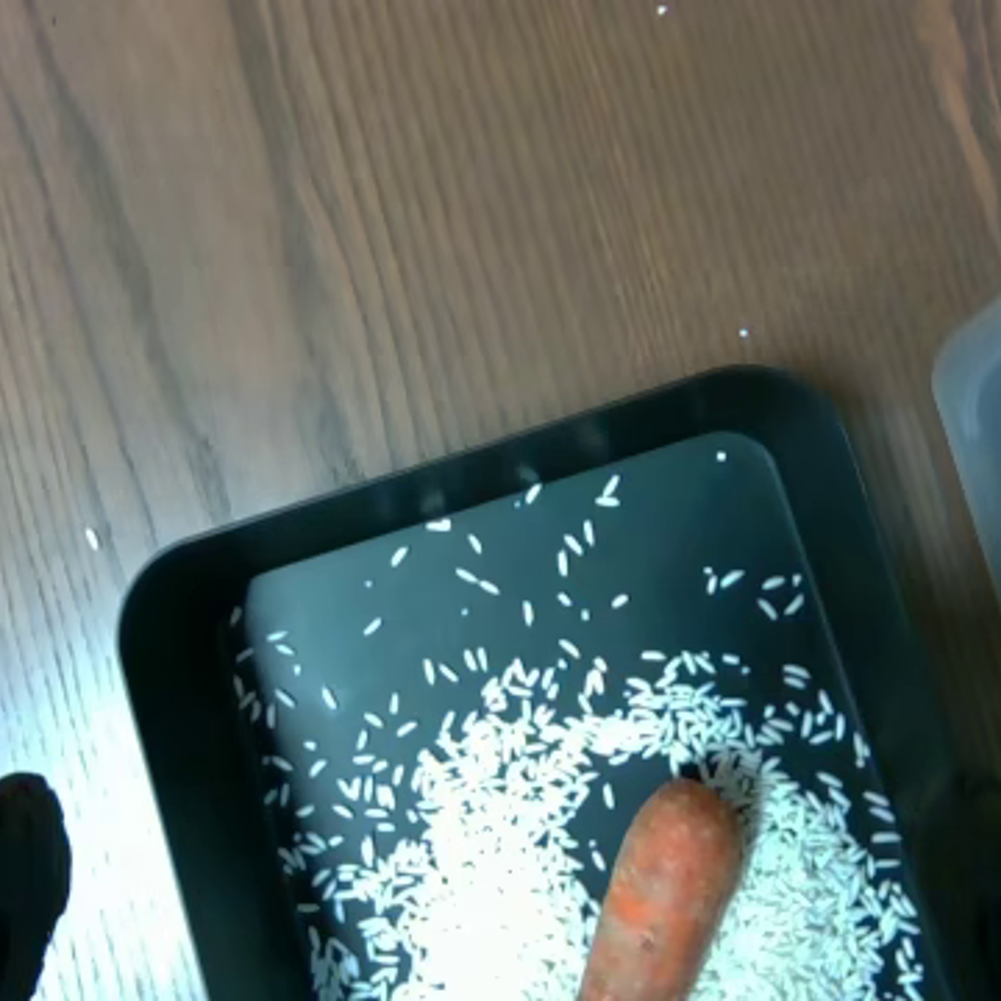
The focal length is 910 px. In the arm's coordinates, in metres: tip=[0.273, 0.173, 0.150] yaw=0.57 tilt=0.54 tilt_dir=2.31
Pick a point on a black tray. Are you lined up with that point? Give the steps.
Black tray: at (182, 640)
Going straight down, the gripper lands at: (533, 665)
Offset right in the picture ≈ -0.097 m
Offset up in the picture ≈ 0.005 m
Picture right, in the arm's axes = (cos(yaw), sin(yaw)) = (cos(0.57), sin(0.57)) = (0.842, 0.540)
Picture up, in the arm's axes = (-sin(yaw), cos(yaw)) = (-0.540, 0.842)
Move = offset right · picture right + offset up · picture up = -0.097 · (0.842, 0.540) + 0.005 · (-0.540, 0.842) = (-0.084, -0.048) m
Goal = tip + move = (0.273, 0.173) + (-0.084, -0.048) = (0.189, 0.125) m
Length of the move = √((-0.084)² + (-0.048)²) = 0.097 m
Lined up (within 0.02 m)? 0.097 ≥ 0.02, so no
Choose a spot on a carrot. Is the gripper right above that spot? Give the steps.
Carrot: at (665, 885)
Going straight down, the gripper lands at: (533, 665)
Offset right in the picture ≈ 0.034 m
Offset up in the picture ≈ -0.050 m
Picture right, in the arm's axes = (cos(yaw), sin(yaw)) = (cos(0.57), sin(0.57)) = (0.842, 0.540)
Picture up, in the arm's axes = (-sin(yaw), cos(yaw)) = (-0.540, 0.842)
Move = offset right · picture right + offset up · picture up = 0.034 · (0.842, 0.540) + (-0.050) · (-0.540, 0.842) = (0.056, -0.024) m
Goal = tip + move = (0.273, 0.173) + (0.056, -0.024) = (0.329, 0.149) m
Length of the move = √(0.056² + (-0.024)²) = 0.061 m
Lined up (within 0.02 m)? 0.061 ≥ 0.02, so no
